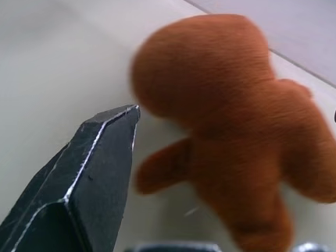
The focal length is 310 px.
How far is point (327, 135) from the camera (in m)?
0.122
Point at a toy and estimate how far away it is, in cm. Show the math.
Position in the image: (233, 121)
Opposite edges: (138, 50), (280, 192)
Size in pixels = sqrt((280 - 138)^2 + (192 - 50)^2) = 201 px
Physical size: about 8.1 cm
Depth = focal length * physical size / size in pixels = 310 * 8.1 / 201 = 12.5 cm
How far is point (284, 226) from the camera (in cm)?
11.5
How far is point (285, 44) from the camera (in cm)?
19.2
